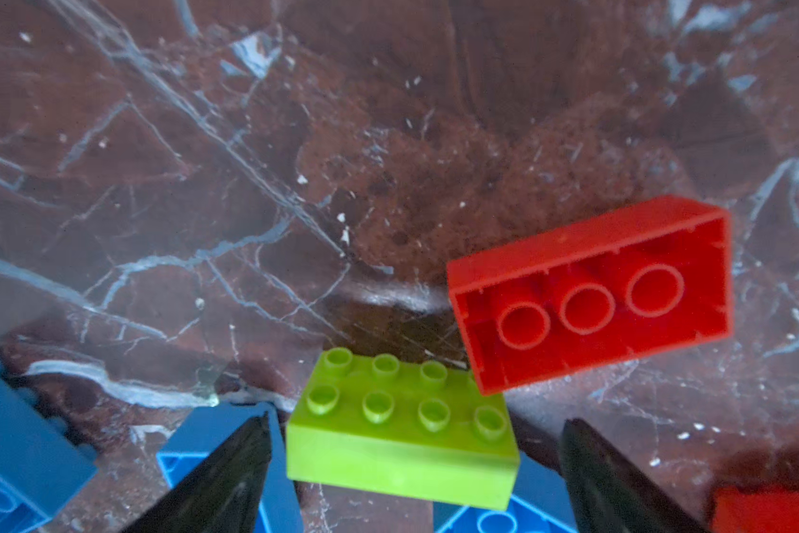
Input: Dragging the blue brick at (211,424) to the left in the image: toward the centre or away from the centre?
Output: away from the centre
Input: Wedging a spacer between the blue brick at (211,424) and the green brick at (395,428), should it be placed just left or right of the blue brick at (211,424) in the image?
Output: right
